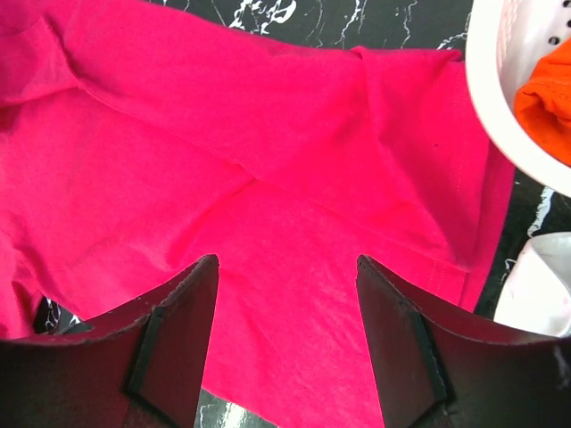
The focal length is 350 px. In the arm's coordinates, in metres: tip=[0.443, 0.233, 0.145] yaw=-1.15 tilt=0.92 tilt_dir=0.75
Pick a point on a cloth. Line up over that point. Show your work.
Cloth: pixel (171, 137)
Going straight down, the gripper lands at: (352, 241)
Error right in the picture ≈ -0.165 m
Error up in the picture ≈ 0.090 m
Picture right, in the arm's axes = (cos(yaw), sin(yaw)) = (cos(-1.15), sin(-1.15)) = (0.408, -0.913)
Picture up, in the arm's axes = (-sin(yaw), cos(yaw)) = (0.913, 0.408)
Move = error right × picture right + error up × picture up = -0.165 × (0.408, -0.913) + 0.090 × (0.913, 0.408) = (0.015, 0.187) m
New position = tip + move = (0.443, 0.233) + (0.015, 0.187) = (0.458, 0.420) m
Distance to move = √(0.015² + 0.187²) = 0.188 m
Lined up to begin with (within 0.02 m)? 0.188 ≥ 0.02, so no
